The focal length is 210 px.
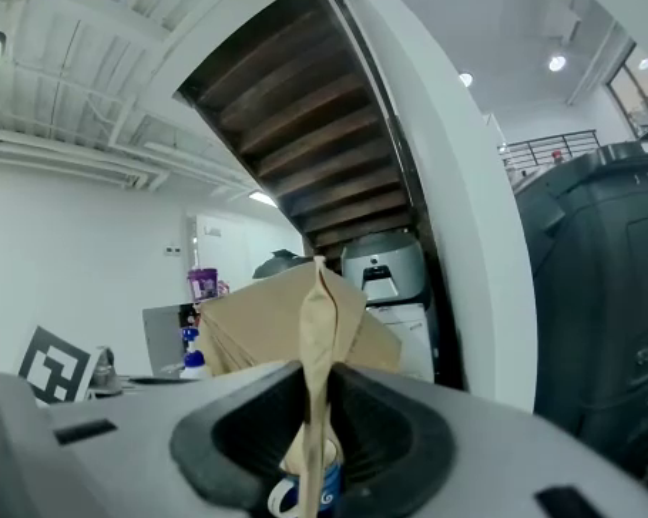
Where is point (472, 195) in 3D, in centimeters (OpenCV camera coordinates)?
(30.2, -12.9, 37.8)

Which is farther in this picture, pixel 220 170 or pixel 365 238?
pixel 220 170

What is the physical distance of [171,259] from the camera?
224.7 centimetres

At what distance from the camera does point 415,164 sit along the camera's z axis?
2.036 metres

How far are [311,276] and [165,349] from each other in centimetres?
78.8

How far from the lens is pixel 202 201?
8.791 ft

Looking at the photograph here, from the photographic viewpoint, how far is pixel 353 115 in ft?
4.648

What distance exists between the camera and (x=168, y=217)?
2.266 metres

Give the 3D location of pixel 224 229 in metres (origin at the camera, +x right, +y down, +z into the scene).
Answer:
(-1.435, -0.422, 2.918)

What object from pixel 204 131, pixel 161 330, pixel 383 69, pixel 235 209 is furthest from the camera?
pixel 235 209

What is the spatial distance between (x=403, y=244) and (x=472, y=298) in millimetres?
688

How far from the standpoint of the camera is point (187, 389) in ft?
0.243

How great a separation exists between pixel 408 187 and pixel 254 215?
2526 mm

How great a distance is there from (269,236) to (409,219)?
243.0 centimetres

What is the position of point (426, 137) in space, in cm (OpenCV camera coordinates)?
(38.7, -46.0, 70.3)

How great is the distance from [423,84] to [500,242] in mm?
418

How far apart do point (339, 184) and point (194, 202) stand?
1.974m

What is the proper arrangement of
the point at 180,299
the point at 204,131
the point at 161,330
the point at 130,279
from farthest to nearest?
1. the point at 180,299
2. the point at 130,279
3. the point at 204,131
4. the point at 161,330

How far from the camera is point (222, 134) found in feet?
5.007

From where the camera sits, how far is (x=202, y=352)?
0.350m

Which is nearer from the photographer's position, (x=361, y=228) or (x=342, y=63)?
(x=342, y=63)

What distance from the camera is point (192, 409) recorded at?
0.059 m

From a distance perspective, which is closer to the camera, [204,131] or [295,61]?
[295,61]
